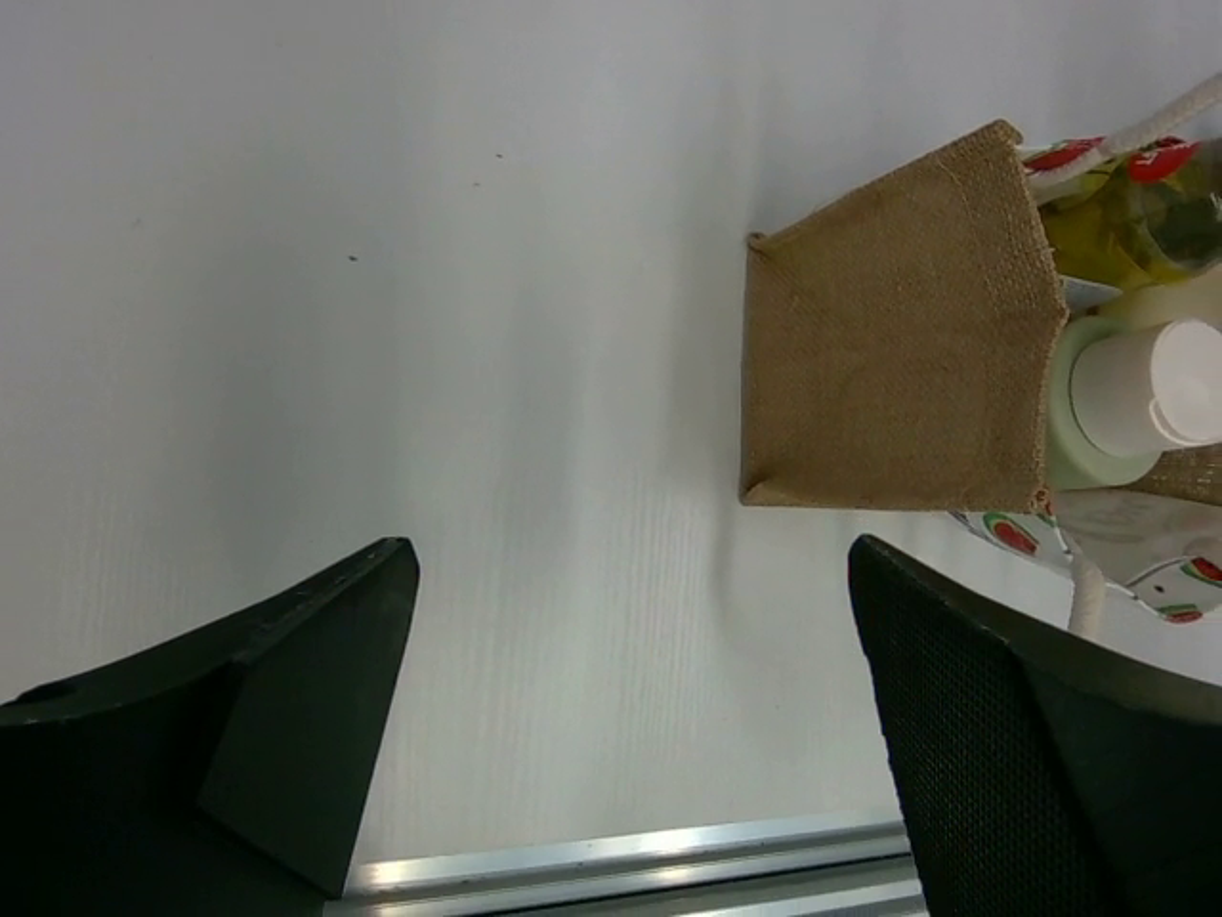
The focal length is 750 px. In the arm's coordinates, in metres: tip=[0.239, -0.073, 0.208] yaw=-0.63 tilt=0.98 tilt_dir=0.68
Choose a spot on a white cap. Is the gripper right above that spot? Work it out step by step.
White cap: at (1142, 386)
Going straight down, the gripper lands at: (474, 527)
Offset right in the picture ≈ 0.217 m
Offset up in the picture ≈ 0.052 m
Picture right, in the arm's axes = (cos(yaw), sin(yaw)) = (cos(-0.63), sin(-0.63)) = (0.808, -0.589)
Picture up, in the arm's axes = (-sin(yaw), cos(yaw)) = (0.589, 0.808)
Move = offset right × picture right + offset up × picture up = 0.217 × (0.808, -0.589) + 0.052 × (0.589, 0.808) = (0.206, -0.086) m
Target = tip + move = (0.239, -0.073) + (0.206, -0.086) = (0.445, -0.159) m
Length of the move = √(0.206² + (-0.086)²) = 0.223 m
Lined up (within 0.02 m)? 0.223 ≥ 0.02, so no
